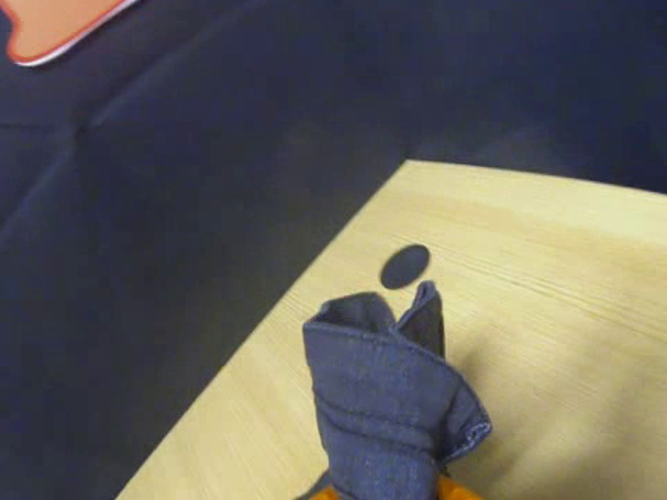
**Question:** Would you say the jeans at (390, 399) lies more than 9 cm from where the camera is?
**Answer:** yep

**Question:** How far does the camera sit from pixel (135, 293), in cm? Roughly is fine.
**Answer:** Depth: 42 cm.

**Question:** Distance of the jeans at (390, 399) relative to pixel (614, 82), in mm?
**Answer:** About 665 mm.

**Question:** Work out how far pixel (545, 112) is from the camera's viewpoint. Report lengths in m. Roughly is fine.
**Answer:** The depth is 0.61 m.

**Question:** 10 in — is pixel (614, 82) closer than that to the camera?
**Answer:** nope

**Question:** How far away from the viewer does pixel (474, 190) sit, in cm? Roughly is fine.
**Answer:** It's roughly 48 cm from the lens.

